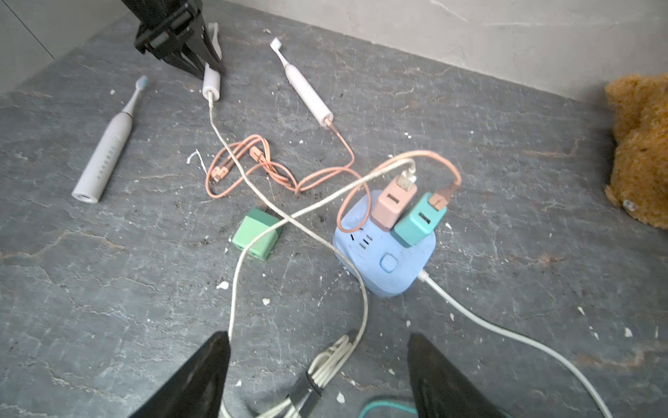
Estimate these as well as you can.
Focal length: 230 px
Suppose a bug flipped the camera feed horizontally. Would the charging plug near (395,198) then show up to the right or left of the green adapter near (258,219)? left
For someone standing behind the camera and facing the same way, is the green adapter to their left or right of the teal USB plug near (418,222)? left
